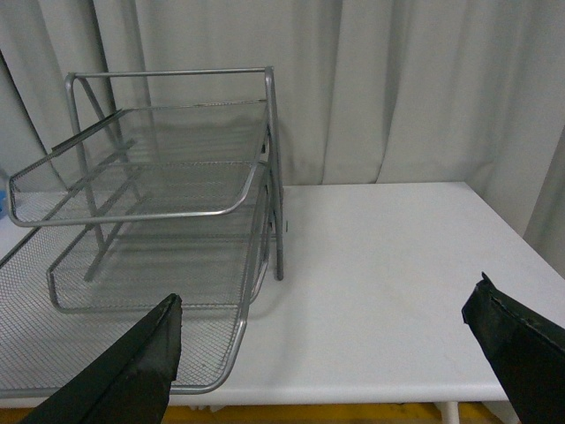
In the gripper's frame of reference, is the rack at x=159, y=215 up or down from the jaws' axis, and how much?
9.7 centimeters down
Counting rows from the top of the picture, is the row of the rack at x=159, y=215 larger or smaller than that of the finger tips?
smaller
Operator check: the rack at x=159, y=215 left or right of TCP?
left
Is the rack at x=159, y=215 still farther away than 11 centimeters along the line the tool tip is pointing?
yes
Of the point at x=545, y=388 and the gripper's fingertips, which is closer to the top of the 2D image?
the gripper's fingertips
